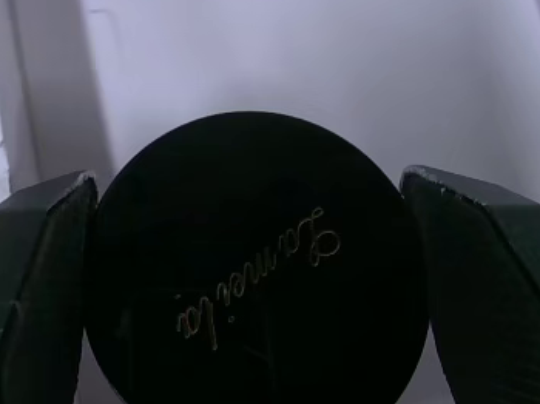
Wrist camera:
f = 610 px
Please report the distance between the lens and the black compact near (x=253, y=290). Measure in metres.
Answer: 0.085 m
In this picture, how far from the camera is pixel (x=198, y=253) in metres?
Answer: 0.085 m
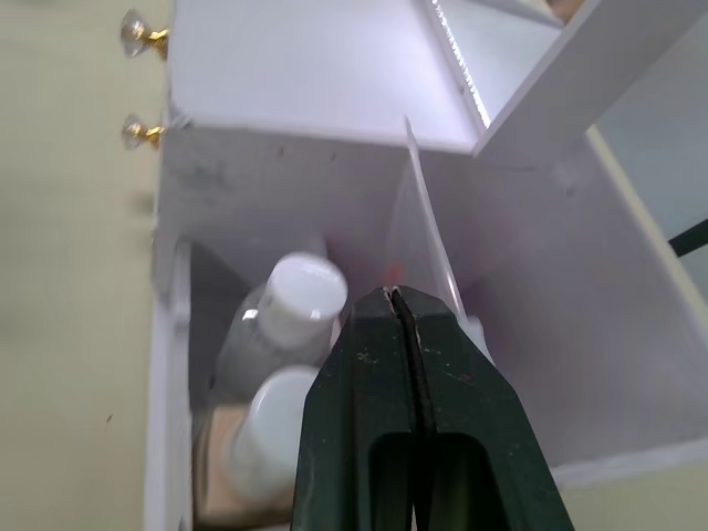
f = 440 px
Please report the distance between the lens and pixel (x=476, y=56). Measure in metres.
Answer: 0.220 m
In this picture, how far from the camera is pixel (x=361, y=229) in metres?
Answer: 0.189 m
